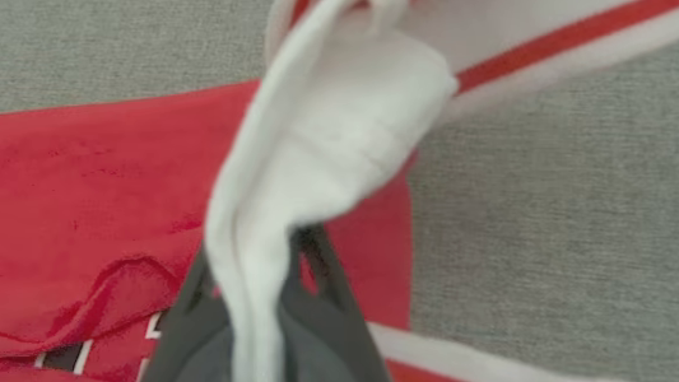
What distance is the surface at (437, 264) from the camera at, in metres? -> About 0.192m
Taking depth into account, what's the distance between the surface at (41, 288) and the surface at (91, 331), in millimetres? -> About 23mm
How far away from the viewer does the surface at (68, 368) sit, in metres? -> About 0.183m
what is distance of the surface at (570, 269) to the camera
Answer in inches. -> About 7.4in
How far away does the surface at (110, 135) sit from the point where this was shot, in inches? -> About 8.5in
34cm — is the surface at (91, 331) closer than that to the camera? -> Yes
